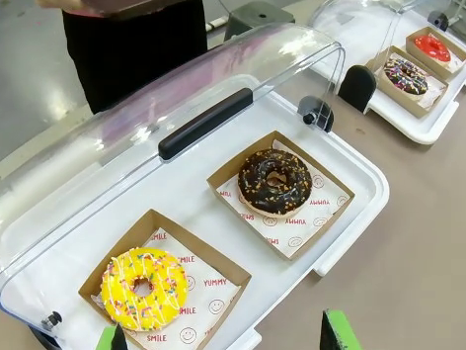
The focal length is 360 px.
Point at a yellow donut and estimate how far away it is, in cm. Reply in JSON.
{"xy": [140, 314], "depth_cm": 35.1}
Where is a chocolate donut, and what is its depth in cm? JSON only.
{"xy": [274, 177], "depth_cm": 43.9}
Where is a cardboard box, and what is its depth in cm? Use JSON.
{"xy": [153, 220], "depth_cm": 41.3}
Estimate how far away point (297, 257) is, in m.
0.42
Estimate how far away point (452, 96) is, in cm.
56.0
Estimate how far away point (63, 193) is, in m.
0.26
